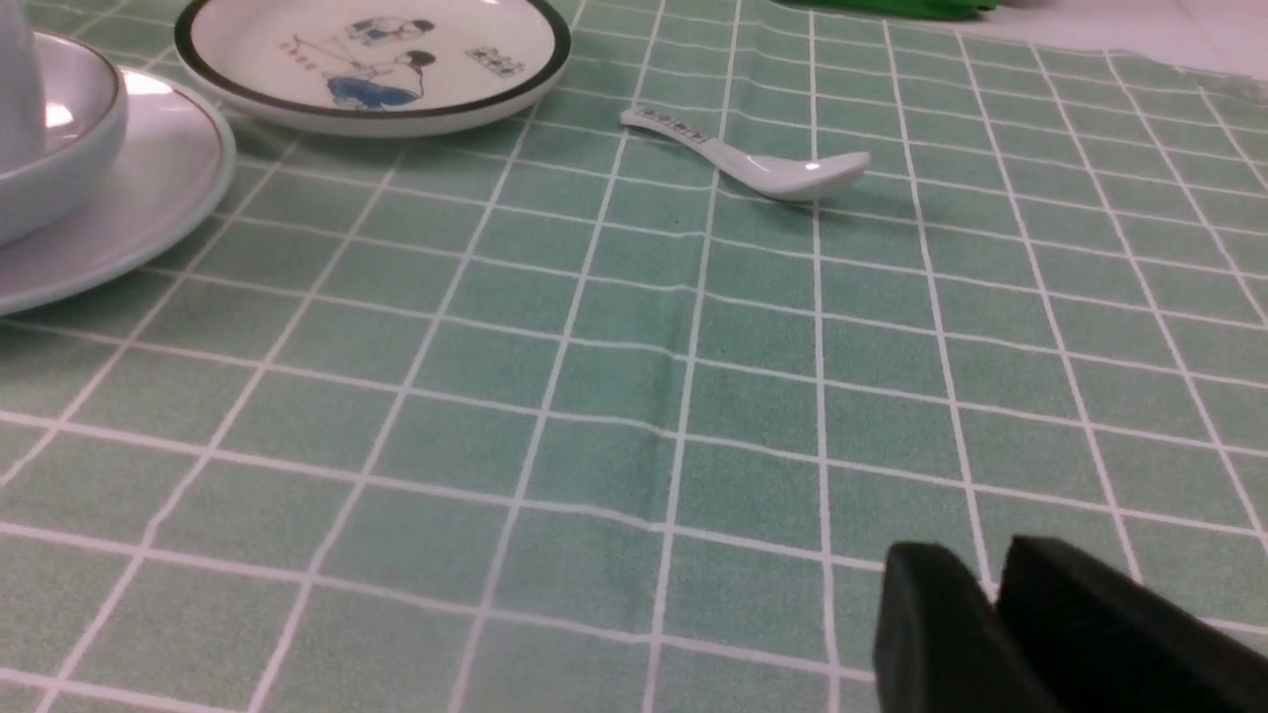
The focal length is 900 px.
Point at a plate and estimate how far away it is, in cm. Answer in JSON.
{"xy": [350, 67], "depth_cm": 46.1}
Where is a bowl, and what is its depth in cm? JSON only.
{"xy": [51, 184], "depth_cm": 29.8}
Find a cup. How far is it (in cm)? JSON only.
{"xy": [20, 65], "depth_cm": 30.7}
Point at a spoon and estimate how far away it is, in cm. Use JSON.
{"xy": [786, 179], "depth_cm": 41.4}
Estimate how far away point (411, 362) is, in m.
0.321
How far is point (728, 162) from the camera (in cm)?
43.4
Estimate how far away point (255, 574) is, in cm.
25.3
